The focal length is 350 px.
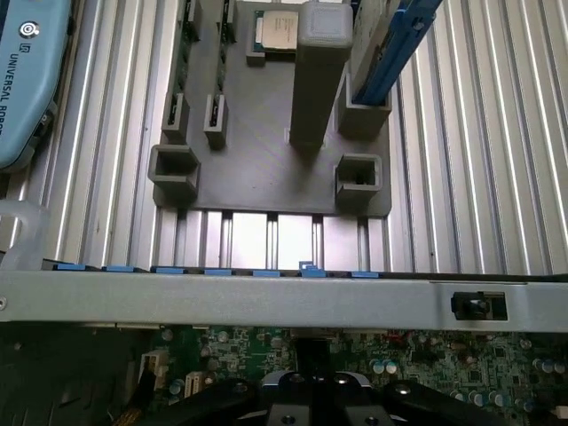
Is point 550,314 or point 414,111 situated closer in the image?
point 550,314

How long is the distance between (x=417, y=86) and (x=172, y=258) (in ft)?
0.94

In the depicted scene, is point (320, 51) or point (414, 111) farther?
point (414, 111)

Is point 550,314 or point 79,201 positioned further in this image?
point 79,201

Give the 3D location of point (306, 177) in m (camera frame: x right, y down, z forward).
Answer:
(0.021, -0.035, 0.312)

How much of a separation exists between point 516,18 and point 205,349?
0.45 meters

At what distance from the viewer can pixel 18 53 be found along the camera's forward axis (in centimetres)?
30.2

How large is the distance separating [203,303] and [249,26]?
11.86 inches

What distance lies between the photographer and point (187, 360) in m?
0.26

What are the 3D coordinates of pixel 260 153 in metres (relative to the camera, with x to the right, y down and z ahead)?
(-0.021, -0.058, 0.316)

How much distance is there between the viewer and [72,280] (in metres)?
0.12

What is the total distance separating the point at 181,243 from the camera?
301 millimetres

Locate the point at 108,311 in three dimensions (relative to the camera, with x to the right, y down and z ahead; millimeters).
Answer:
(-59, 32, 118)

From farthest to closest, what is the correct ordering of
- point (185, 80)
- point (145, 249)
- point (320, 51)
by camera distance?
point (185, 80)
point (145, 249)
point (320, 51)

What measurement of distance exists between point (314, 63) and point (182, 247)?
0.18 m

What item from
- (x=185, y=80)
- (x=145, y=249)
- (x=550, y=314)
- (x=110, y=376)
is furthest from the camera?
(x=185, y=80)

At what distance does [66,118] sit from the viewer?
0.33 metres

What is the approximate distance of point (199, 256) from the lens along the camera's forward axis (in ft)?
0.97

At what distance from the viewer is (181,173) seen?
0.30m

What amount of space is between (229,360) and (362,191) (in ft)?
0.53

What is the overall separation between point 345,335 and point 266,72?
0.25 m

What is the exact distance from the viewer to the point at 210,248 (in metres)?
0.30

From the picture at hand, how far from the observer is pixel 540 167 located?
327 millimetres
